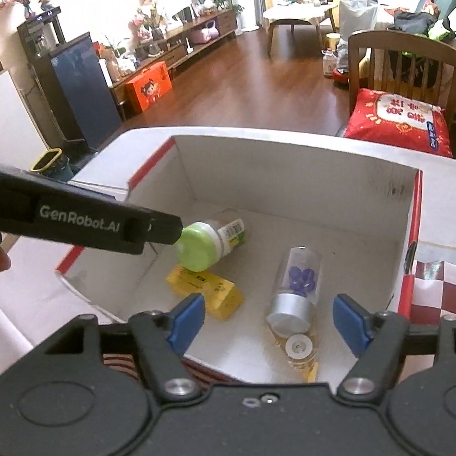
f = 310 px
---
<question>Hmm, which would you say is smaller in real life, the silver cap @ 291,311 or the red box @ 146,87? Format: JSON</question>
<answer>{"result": "silver cap"}</answer>
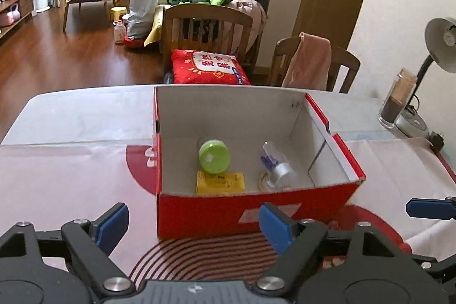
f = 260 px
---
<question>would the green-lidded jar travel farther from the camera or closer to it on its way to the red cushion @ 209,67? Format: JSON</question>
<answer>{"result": "farther"}</answer>
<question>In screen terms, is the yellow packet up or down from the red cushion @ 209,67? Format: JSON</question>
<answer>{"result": "down"}</answer>
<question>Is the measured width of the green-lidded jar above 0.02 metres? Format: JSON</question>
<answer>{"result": true}</answer>
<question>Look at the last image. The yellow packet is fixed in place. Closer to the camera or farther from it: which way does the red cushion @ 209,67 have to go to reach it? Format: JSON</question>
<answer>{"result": "closer"}</answer>
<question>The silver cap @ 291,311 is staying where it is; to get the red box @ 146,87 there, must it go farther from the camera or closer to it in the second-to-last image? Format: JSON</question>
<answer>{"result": "closer"}</answer>
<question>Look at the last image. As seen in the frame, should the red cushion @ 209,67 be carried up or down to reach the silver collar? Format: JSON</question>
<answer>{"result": "down"}</answer>
